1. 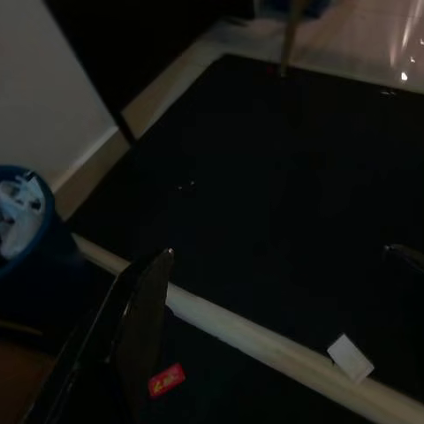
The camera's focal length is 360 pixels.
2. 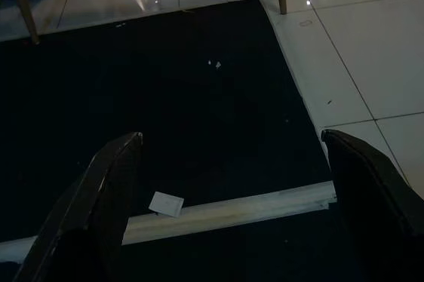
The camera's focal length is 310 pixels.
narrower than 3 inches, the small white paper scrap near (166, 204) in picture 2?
Yes.

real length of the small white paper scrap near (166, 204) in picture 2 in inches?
3.4 inches.

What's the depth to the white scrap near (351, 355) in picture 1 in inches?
29.4 inches.

